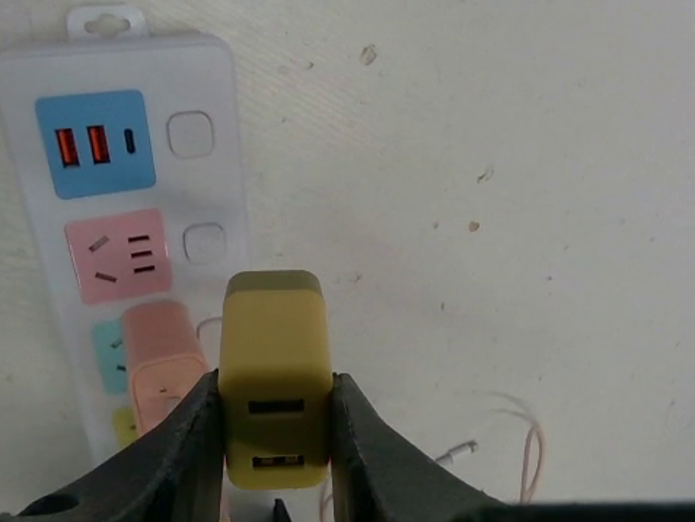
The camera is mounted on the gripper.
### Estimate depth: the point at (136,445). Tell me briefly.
Approximately 9.3cm.

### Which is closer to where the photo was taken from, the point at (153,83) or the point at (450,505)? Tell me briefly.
Should be the point at (450,505).

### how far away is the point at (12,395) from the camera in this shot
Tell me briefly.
About 23.9cm.

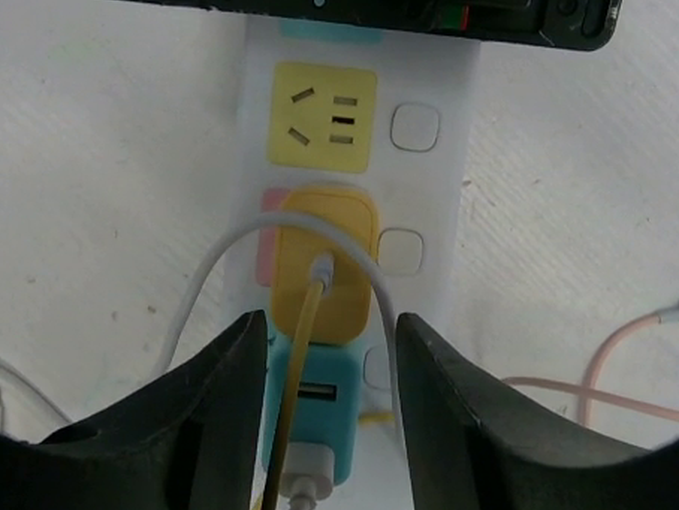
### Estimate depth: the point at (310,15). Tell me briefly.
Approximately 12.9cm.

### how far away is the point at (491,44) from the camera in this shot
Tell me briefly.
About 21.8cm.

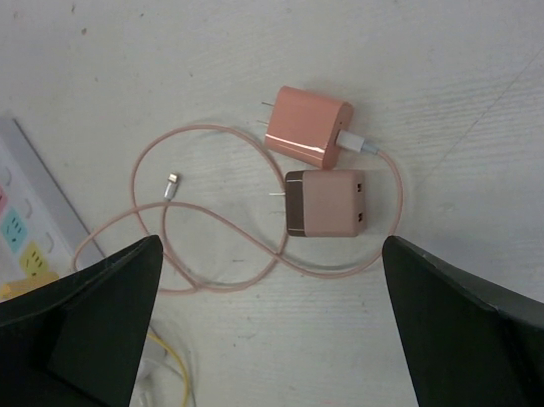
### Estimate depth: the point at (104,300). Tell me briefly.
Approximately 10.1cm.

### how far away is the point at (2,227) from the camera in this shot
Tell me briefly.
About 38.2cm.

